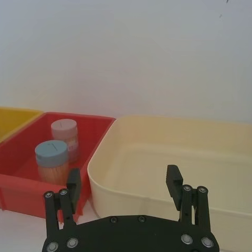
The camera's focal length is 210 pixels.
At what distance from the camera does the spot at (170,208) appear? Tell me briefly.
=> Roughly 232 mm from the viewpoint.
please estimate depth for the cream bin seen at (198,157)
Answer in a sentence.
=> I'd say 455 mm.
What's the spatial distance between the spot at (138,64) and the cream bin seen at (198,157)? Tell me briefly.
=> Looks like 245 mm.
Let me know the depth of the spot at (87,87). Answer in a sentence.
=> I'd estimate 523 mm.
